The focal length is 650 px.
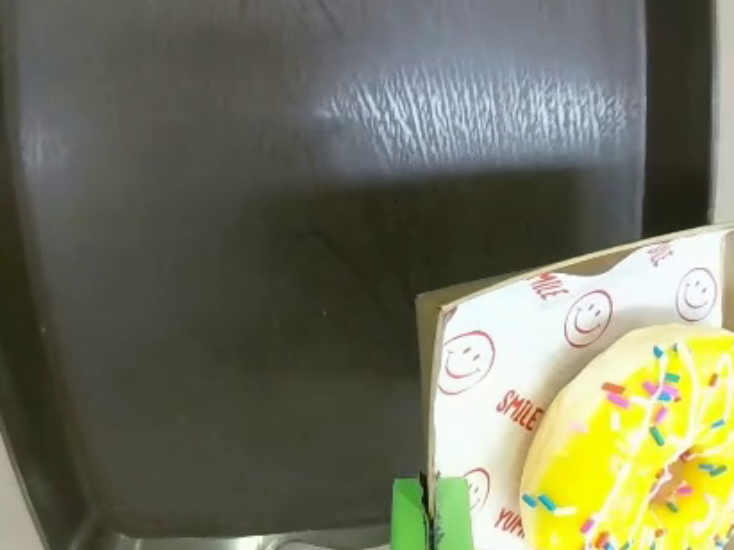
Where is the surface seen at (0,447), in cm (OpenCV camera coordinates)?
(-17.2, 7.7, 26.1)

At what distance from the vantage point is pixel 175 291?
245 millimetres

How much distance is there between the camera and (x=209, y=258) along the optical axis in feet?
0.794

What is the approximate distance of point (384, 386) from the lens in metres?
0.261

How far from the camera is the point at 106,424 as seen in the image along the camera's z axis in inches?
10.18

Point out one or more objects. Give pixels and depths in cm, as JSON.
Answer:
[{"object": "yellow-iced donut", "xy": [654, 454], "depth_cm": 15.9}]

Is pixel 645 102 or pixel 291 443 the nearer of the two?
pixel 645 102

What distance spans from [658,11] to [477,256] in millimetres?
123

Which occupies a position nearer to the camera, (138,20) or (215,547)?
(138,20)

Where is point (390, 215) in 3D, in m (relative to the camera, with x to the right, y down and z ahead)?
(0.009, -0.022, 0.242)

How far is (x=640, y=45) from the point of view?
22.9cm

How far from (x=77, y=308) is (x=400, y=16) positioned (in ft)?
0.550

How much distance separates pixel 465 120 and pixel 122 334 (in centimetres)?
15.8

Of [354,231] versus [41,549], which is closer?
[354,231]

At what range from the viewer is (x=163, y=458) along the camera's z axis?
26.4cm

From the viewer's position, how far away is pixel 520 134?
0.236m

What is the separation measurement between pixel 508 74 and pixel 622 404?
0.436ft

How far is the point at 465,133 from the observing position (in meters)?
0.235
